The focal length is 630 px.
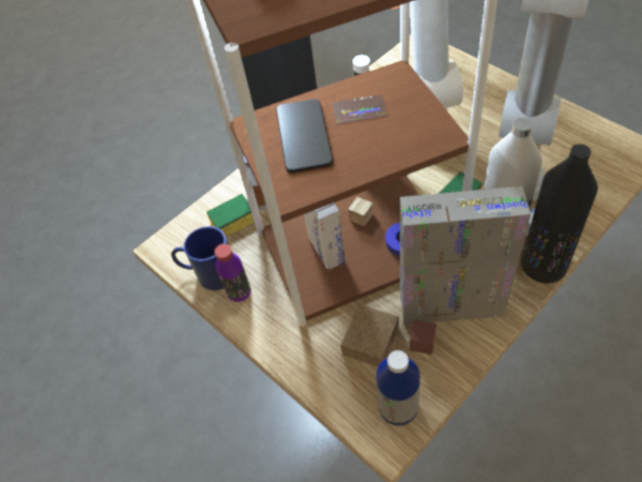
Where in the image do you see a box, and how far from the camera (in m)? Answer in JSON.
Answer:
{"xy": [369, 335], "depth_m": 1.119}

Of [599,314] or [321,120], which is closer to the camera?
[321,120]

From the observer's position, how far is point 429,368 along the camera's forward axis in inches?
43.78

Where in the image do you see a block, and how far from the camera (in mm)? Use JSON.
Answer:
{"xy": [361, 211], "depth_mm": 1271}

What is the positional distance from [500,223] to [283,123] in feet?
1.263

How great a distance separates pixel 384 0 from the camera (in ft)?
2.399

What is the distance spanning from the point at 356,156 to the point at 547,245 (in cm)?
38.3

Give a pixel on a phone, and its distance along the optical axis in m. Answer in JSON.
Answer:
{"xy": [304, 136], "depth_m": 1.024}

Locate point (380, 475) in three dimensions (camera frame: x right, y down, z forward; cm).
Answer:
(9.7, 38.0, 102.6)

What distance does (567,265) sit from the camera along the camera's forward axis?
115.6cm

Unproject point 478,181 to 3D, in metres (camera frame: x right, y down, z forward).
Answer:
(0.330, -0.124, 1.320)

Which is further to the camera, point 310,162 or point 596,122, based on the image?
point 596,122

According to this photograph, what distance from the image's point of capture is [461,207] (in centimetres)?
93.8

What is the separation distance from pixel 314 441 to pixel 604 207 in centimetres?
116.4

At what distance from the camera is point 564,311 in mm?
2168

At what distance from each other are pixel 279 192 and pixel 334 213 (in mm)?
173

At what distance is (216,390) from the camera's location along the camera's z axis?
2.129 m

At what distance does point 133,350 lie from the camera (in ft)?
7.391

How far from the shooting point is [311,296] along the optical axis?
47.52 inches

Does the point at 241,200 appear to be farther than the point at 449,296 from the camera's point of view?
Yes
